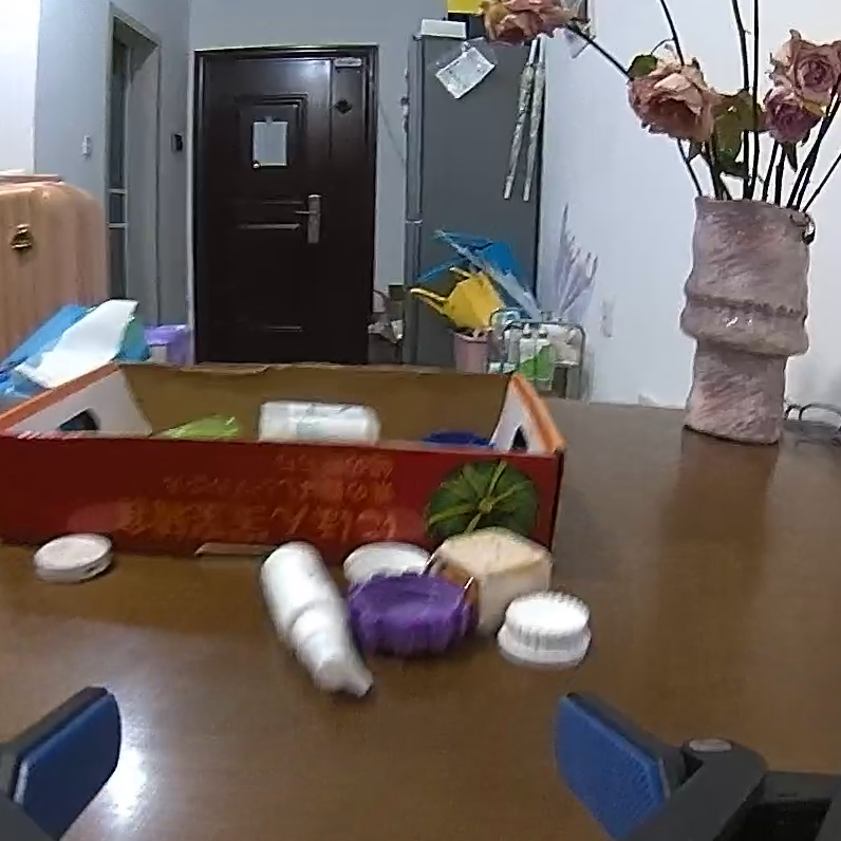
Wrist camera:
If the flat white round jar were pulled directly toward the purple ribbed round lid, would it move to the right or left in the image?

right

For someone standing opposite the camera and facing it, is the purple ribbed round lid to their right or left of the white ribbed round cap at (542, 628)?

right

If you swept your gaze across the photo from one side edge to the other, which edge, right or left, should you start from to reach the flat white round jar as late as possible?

right

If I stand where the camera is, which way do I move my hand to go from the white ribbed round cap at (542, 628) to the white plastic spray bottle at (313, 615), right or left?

left

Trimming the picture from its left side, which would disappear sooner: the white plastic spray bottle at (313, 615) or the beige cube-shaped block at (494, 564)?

the white plastic spray bottle

